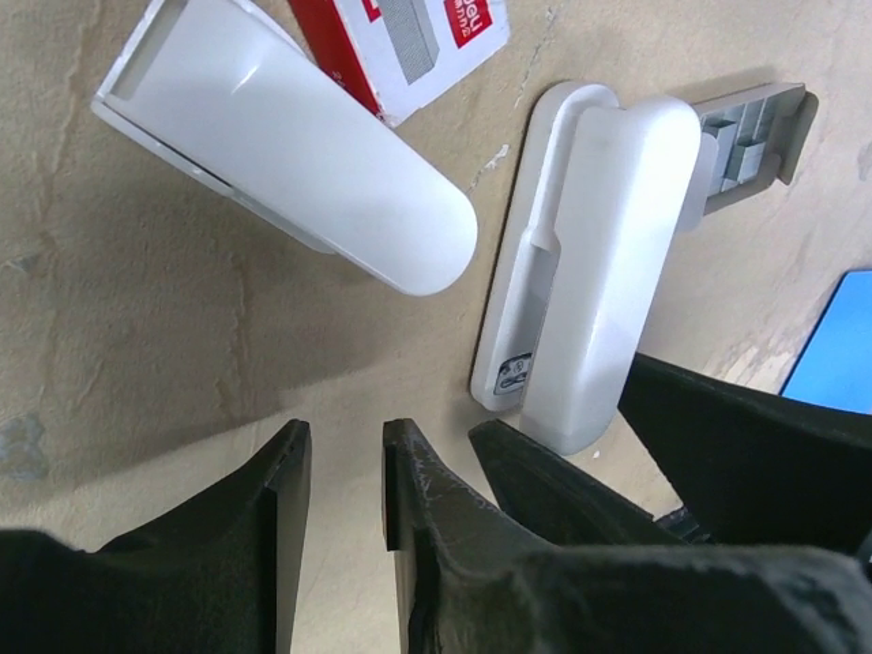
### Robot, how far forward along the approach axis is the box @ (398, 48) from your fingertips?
Something like 0.035 metres.

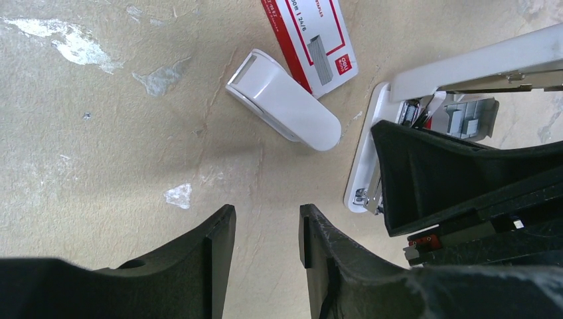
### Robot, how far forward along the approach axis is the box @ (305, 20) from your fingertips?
Something like 0.083 metres.

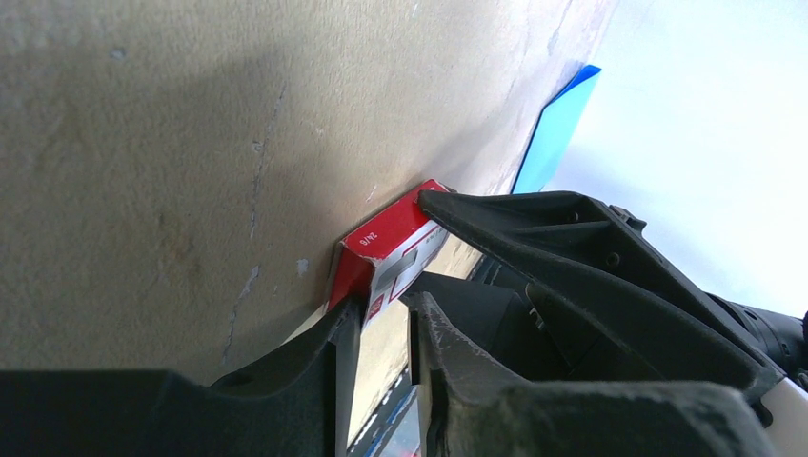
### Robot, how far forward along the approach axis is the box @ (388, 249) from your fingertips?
Something like 0.012 metres.

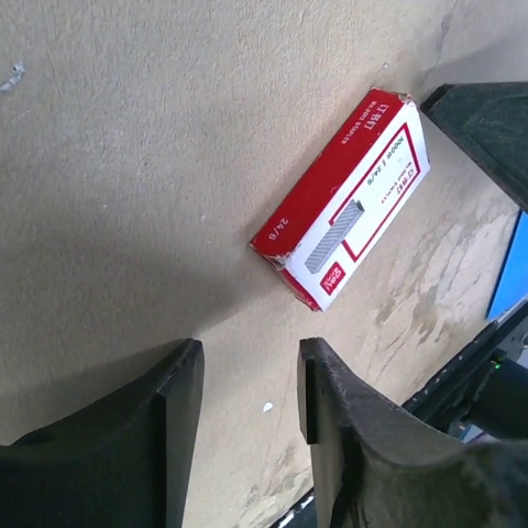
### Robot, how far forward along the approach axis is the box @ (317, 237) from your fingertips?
Something like 0.026 metres.

